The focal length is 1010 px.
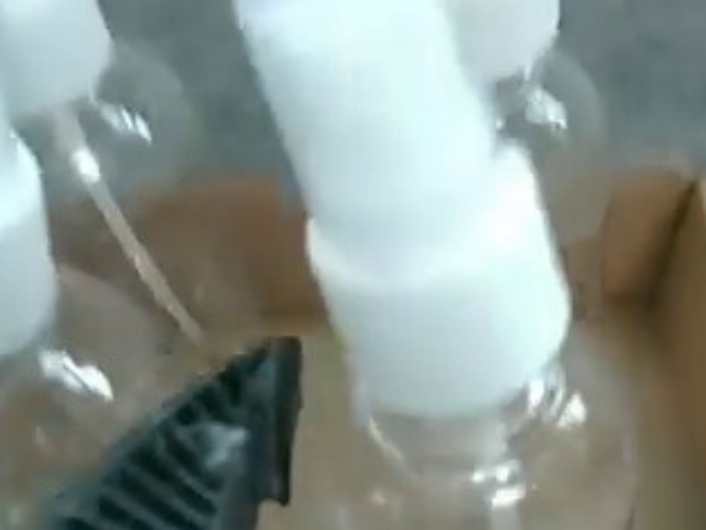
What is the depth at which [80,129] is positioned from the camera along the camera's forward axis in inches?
5.83

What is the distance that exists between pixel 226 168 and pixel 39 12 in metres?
0.143

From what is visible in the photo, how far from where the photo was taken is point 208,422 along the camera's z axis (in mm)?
108

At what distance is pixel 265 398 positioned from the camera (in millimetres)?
112

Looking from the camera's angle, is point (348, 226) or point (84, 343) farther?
point (84, 343)

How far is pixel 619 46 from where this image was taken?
11.14 inches

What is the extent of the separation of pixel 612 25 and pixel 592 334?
108 mm

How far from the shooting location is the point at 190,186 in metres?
0.215

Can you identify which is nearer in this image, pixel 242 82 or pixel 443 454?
pixel 443 454

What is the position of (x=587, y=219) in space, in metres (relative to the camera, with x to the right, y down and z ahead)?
(0.038, -0.007, 0.161)

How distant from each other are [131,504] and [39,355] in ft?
0.101

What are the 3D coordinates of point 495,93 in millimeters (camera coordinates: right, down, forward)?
(19, -22, 131)

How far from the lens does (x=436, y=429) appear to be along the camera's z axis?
106mm

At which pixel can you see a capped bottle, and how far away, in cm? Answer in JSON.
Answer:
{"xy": [434, 287], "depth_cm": 9.1}

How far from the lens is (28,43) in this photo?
0.133 m

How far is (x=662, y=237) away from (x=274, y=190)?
83 mm

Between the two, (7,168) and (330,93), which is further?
(7,168)

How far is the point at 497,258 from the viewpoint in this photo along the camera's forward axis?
9.2 centimetres
